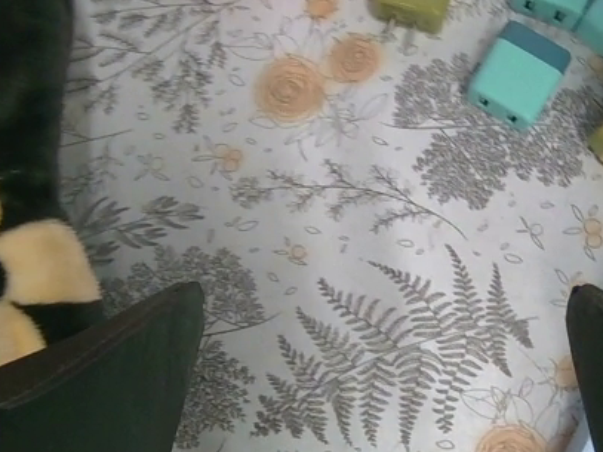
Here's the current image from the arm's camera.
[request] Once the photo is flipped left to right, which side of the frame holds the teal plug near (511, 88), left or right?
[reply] Left
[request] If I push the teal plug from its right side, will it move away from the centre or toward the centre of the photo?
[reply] Toward the centre
